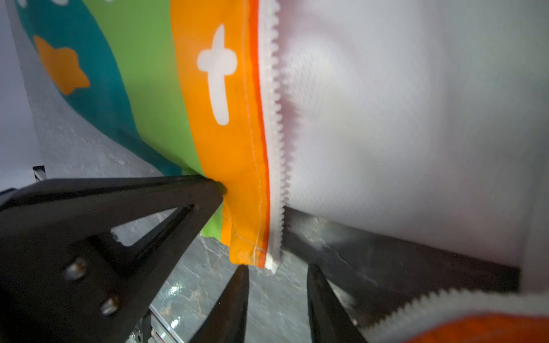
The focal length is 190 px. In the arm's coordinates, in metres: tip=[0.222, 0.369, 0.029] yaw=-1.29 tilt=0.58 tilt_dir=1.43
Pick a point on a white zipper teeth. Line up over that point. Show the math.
White zipper teeth: at (267, 18)
Spot straight below the gripper: (290, 255)
Offset right in the image ≈ 0.004 m
Offset up in the image ≈ 0.099 m
Image right, in the arm's axes = (cos(yaw), sin(yaw)) = (cos(-1.29), sin(-1.29)) = (0.277, -0.961)
Image up, in the arm's axes = (-sin(yaw), cos(yaw)) = (0.961, 0.277)
Move = offset right × image right + offset up × image up = 0.004 × (0.277, -0.961) + 0.099 × (0.961, 0.277) = (0.096, 0.024) m
Goal = tip + move = (0.222, 0.369) + (0.096, 0.024) = (0.318, 0.393) m
Distance to move = √(0.096² + 0.024²) = 0.099 m
Lined up to begin with (within 0.02 m)? 0.099 ≥ 0.02, so no
